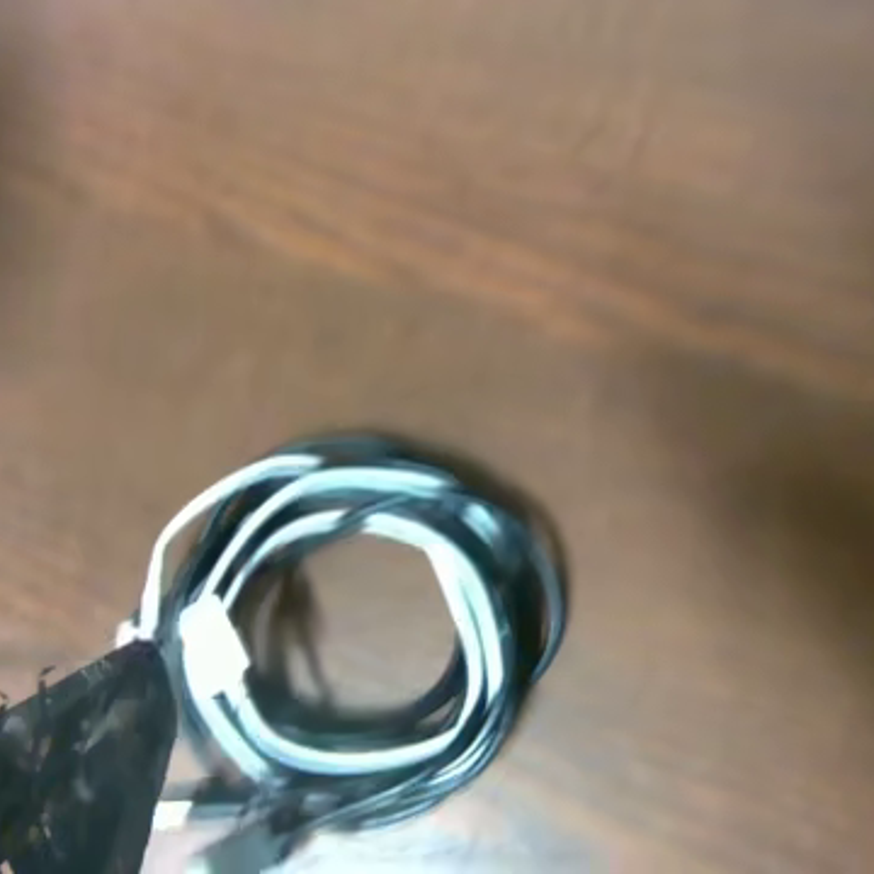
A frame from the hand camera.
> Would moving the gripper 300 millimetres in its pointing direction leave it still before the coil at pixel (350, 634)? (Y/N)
N
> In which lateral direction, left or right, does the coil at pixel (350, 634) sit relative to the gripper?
Left
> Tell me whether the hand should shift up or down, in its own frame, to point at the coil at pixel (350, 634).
Down
